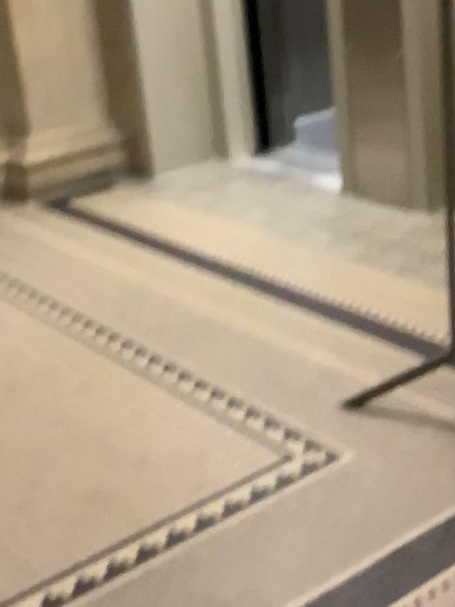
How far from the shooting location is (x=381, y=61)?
14.3 feet

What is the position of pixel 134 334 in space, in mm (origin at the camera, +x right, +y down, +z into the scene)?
(-285, 93, 3417)

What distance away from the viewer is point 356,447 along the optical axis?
273 centimetres

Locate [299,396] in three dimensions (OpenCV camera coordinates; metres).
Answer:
(0.19, 0.24, 2.98)

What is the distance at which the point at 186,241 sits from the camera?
411 cm

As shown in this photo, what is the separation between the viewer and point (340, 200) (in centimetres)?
437

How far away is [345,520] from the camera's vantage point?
2466 millimetres

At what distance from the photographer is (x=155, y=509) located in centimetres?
256

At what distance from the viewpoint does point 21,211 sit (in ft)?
15.3

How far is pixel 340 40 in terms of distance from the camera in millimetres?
4448

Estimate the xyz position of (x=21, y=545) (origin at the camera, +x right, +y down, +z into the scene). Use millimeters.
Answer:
(-454, 529, 2490)

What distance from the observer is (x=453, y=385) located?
2.93 m
